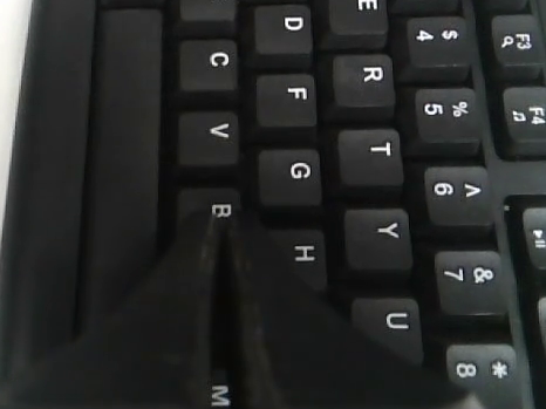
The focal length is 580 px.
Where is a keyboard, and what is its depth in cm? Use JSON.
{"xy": [334, 50], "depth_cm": 14.5}
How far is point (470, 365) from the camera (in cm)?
12.0
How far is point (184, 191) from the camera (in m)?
0.134
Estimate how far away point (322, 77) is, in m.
0.143
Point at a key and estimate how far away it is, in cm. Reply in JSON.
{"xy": [352, 13], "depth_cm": 14.6}
